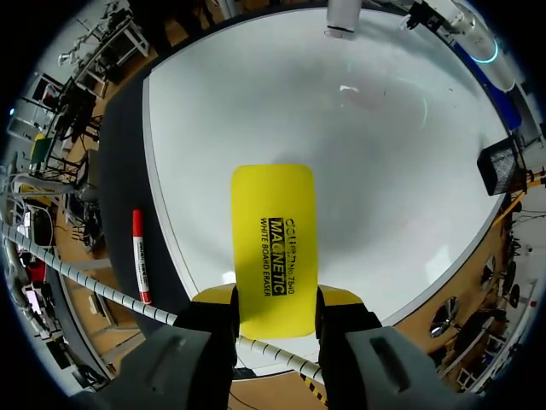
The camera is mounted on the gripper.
### What's the camera's distance to the eraser seen at (274, 248)? Use a full sentence.
From the look of it, the eraser seen at (274, 248) is 0.091 m from the camera.

### What's the camera's distance to the marker seen at (139, 255)? Use a full sentence.
From the look of it, the marker seen at (139, 255) is 0.188 m from the camera.

### What's the camera's distance to the spot at (298, 159)? Use a full sentence.
From the look of it, the spot at (298, 159) is 0.182 m from the camera.

### What's the camera's distance to the spot at (253, 190)? Use a full sentence.
From the look of it, the spot at (253, 190) is 0.095 m from the camera.

### What's the camera's distance to the spot at (251, 159)? Use a full sentence.
From the look of it, the spot at (251, 159) is 0.187 m from the camera.

### What's the camera's distance to the spot at (403, 246)? Use a full sentence.
From the look of it, the spot at (403, 246) is 0.163 m from the camera.

### Not the pixel distance, the real one: how far is the spot at (243, 352) from the eraser seen at (274, 248)? Use a full sentence.
Measured in 3D, the distance from the spot at (243, 352) to the eraser seen at (274, 248) is 0.179 m.

